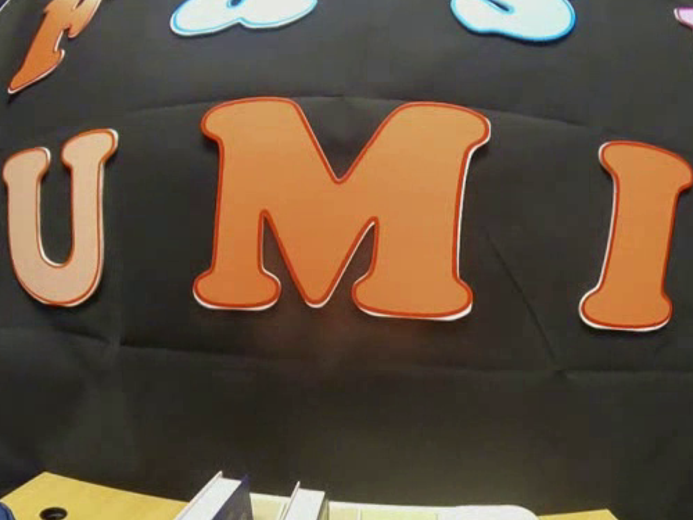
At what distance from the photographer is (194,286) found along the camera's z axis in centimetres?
56.2

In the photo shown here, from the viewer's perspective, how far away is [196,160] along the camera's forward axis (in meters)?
0.56

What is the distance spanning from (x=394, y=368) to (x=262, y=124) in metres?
0.39

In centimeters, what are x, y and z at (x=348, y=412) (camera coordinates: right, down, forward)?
(-0.1, 22.7, 55.6)

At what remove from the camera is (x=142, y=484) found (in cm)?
60.2

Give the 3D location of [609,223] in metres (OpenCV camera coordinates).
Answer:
(0.335, -0.069, 0.506)

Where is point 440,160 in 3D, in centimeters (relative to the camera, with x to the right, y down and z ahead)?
(10.8, -14.1, 52.1)

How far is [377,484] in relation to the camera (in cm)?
56.0

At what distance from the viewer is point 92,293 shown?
0.58m

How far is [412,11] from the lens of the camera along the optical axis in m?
0.54

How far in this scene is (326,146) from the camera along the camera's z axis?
1.763 feet

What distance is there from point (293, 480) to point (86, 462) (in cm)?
38.6

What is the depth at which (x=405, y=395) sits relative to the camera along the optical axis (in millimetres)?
545

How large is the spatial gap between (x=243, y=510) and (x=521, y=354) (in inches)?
15.64

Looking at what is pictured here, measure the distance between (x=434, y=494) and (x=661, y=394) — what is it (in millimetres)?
390

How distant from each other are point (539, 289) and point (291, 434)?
1.319 ft

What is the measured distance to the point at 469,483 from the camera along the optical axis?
54.9cm

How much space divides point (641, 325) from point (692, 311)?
0.326 ft
